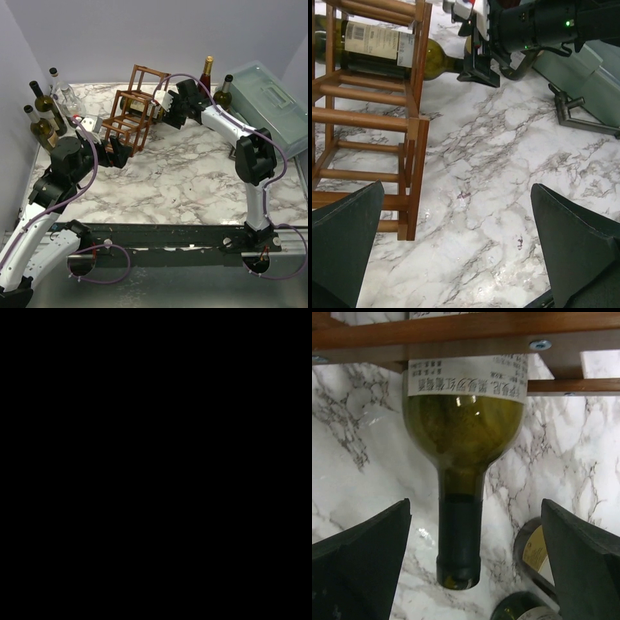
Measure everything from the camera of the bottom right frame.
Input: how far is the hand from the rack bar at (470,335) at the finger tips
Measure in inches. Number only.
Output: 3.6
